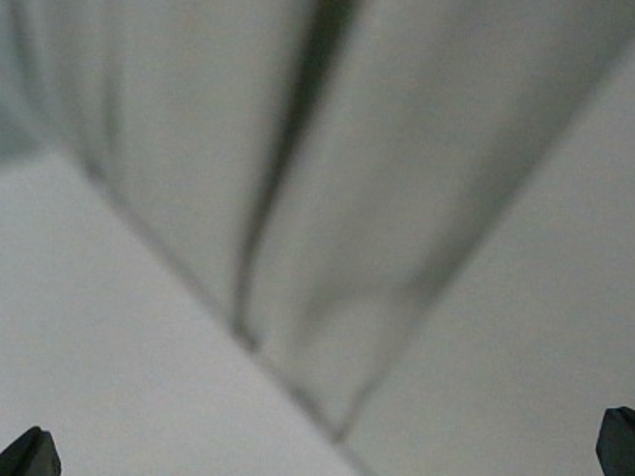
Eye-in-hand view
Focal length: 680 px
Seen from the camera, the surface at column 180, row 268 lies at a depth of 0.43 m.
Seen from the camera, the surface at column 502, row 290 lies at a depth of 0.24 m.
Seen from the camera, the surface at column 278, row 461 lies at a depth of 0.38 m.
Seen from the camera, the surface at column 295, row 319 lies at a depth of 0.35 m.
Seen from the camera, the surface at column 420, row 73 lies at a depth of 0.23 m.
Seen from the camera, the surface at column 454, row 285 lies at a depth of 0.25 m.
